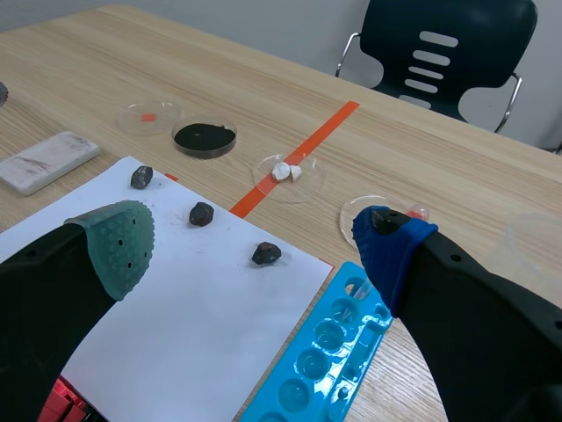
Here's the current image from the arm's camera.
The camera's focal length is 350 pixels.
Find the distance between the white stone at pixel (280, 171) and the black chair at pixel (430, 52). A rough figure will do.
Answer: Approximately 90 cm.
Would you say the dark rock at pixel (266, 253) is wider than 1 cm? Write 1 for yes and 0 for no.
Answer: 1
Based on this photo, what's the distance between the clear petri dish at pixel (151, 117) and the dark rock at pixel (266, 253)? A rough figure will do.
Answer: About 31 cm apart.
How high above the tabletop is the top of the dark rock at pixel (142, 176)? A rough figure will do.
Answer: Its top is 2 cm up.
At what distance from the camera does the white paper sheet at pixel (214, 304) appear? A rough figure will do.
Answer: The depth is 32 cm.
